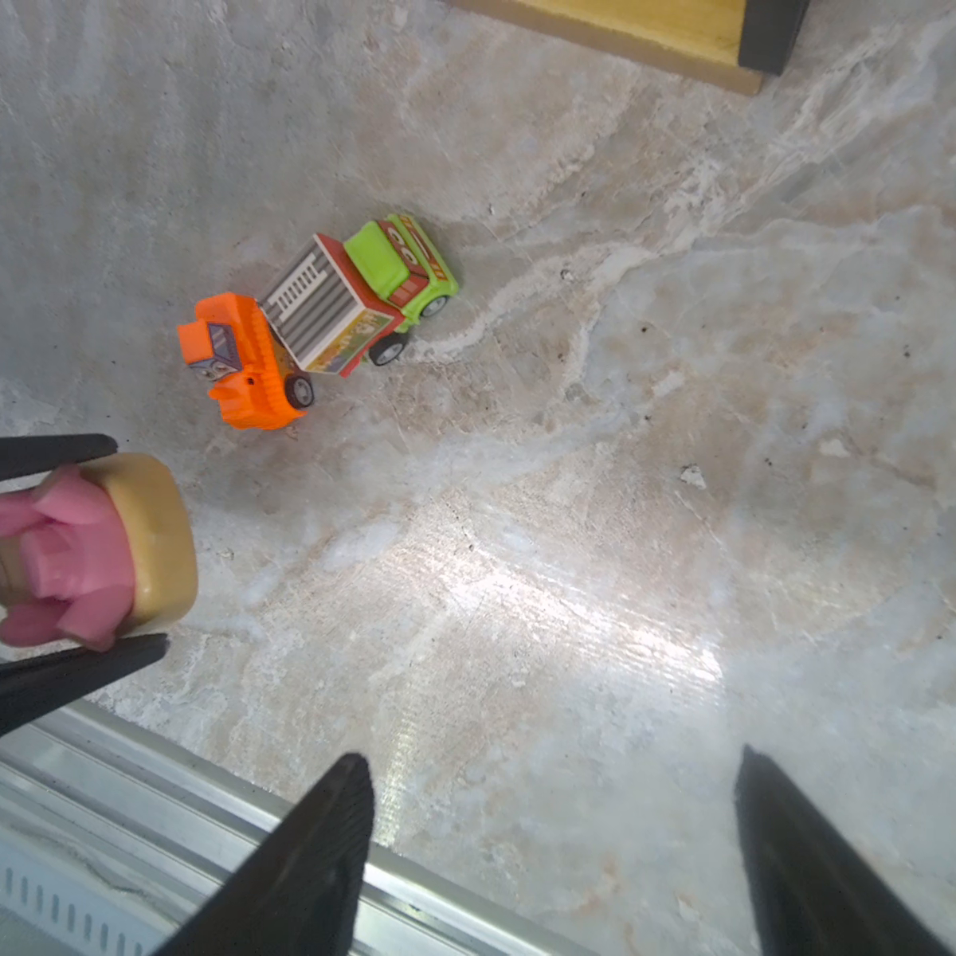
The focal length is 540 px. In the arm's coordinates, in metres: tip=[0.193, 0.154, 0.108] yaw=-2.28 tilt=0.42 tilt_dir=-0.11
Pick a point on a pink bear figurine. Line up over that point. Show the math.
Pink bear figurine: at (55, 559)
Where the gripper would land: (616, 594)
Error right in the image ≈ -0.131 m
Error up in the image ≈ 0.026 m
Image right, in the arm's axes = (cos(yaw), sin(yaw)) = (cos(-2.28), sin(-2.28)) = (-0.651, -0.759)
Image up, in the arm's axes = (-sin(yaw), cos(yaw)) = (0.759, -0.651)
Move = error right × image right + error up × image up = -0.131 × (-0.651, -0.759) + 0.026 × (0.759, -0.651) = (0.105, 0.083) m
New position = tip + move = (0.193, 0.154) + (0.105, 0.083) = (0.298, 0.237) m
Length of the move = √(0.105² + 0.083²) = 0.134 m
Lined up to begin with (within 0.02 m)? 0.134 ≥ 0.02, so no
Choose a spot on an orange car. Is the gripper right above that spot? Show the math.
Orange car: at (262, 389)
Where the gripper would land: (616, 594)
Error right in the image ≈ -0.123 m
Error up in the image ≈ 0.067 m
Image right, in the arm's axes = (cos(yaw), sin(yaw)) = (cos(-2.28), sin(-2.28)) = (-0.651, -0.759)
Image up, in the arm's axes = (-sin(yaw), cos(yaw)) = (0.759, -0.651)
Move = error right × image right + error up × image up = -0.123 × (-0.651, -0.759) + 0.067 × (0.759, -0.651) = (0.131, 0.050) m
New position = tip + move = (0.193, 0.154) + (0.131, 0.050) = (0.324, 0.204) m
Length of the move = √(0.131² + 0.050²) = 0.140 m
Lined up (within 0.02 m)? 0.140 ≥ 0.02, so no
